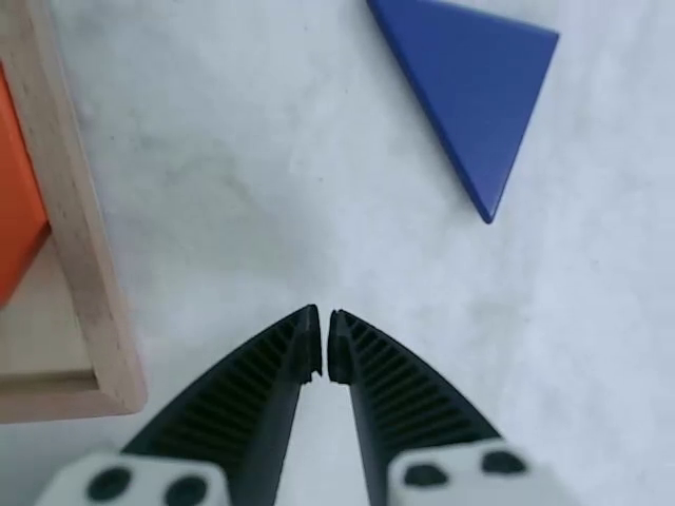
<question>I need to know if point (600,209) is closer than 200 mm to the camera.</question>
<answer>yes</answer>
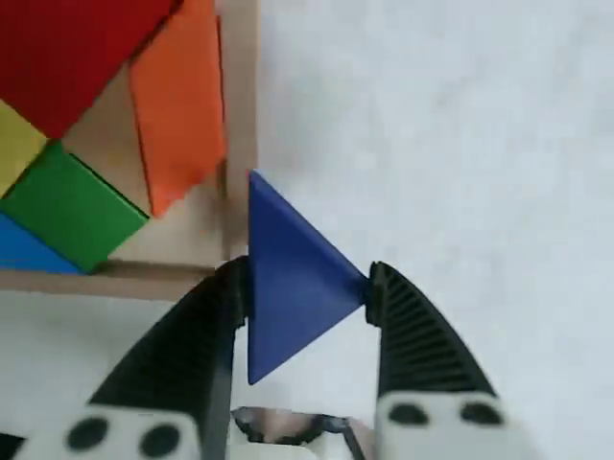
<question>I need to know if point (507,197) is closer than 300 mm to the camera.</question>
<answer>yes</answer>
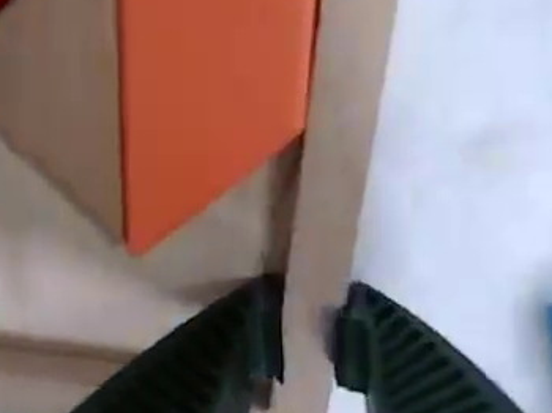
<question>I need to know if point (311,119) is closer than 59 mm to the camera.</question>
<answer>no</answer>
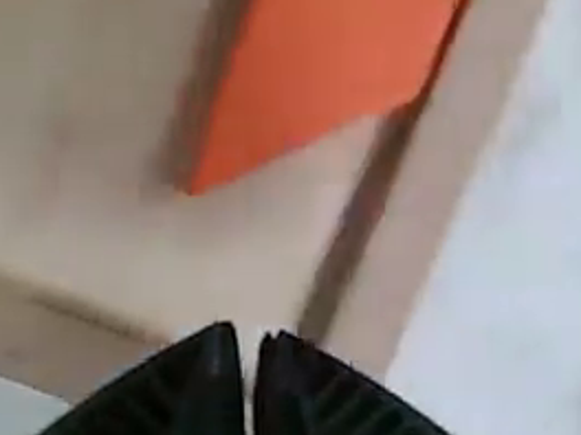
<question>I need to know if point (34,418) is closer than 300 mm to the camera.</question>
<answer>yes</answer>
